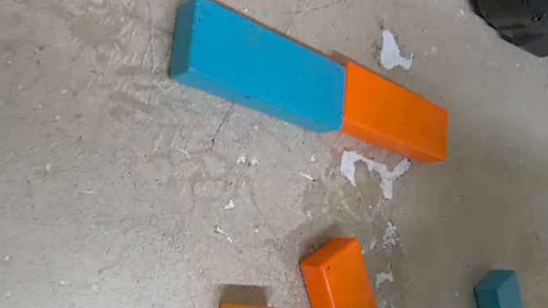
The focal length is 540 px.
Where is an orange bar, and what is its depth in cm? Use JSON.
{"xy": [390, 117], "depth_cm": 28.1}
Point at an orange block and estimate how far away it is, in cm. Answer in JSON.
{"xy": [336, 274], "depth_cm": 25.2}
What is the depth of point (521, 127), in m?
0.400
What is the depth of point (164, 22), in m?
0.218
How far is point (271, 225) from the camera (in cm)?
24.9
